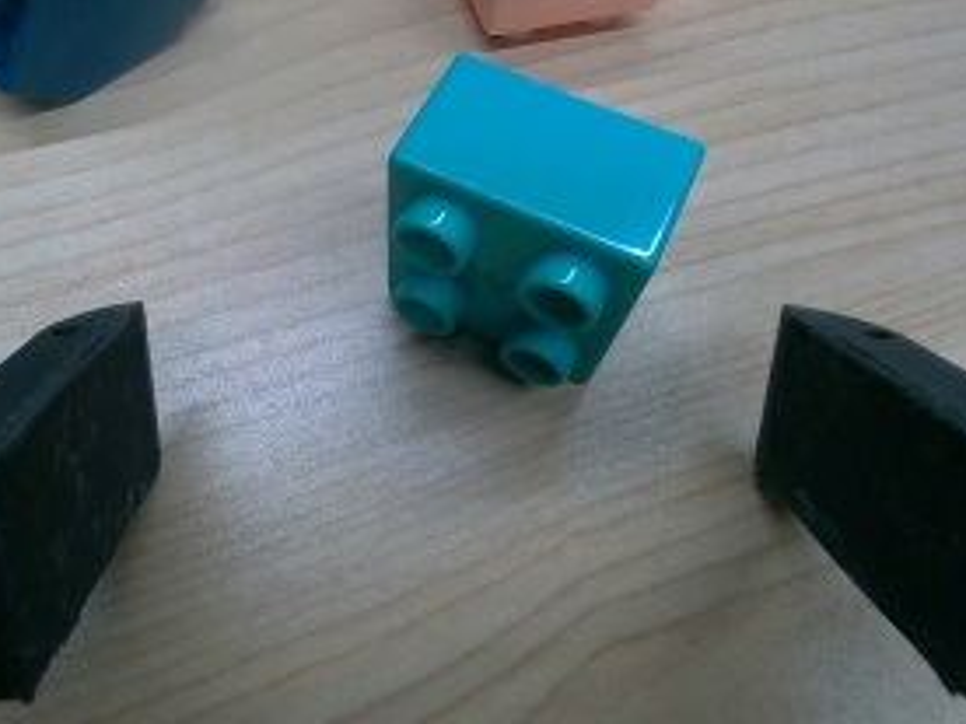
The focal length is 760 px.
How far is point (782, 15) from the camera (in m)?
0.143
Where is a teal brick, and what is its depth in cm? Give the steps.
Location: (540, 183)
Edge pixels: (391, 167), (648, 277)
Size in pixels = sqrt((648 - 391)**2 + (277 - 167)**2) = 280 px
Real size ~ 3.1 cm
Depth = focal length * real size / size in pixels = 760 * 3.1 / 280 = 8.4 cm
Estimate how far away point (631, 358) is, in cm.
10.9
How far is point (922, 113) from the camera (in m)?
0.131
